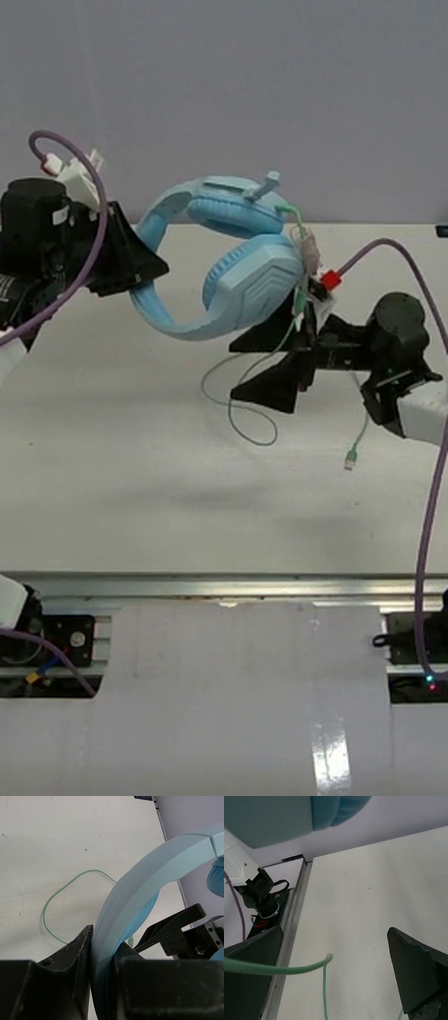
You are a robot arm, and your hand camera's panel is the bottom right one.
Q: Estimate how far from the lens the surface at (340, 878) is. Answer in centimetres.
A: around 61.7 centimetres
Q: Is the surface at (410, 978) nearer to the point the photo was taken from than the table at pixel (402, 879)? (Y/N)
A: Y
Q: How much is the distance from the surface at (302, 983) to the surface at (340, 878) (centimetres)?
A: around 35.5 centimetres
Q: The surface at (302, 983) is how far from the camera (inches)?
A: around 15.5 inches
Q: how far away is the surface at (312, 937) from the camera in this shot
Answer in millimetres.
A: around 476 millimetres
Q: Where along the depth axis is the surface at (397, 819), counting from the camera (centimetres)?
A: around 64.8 centimetres
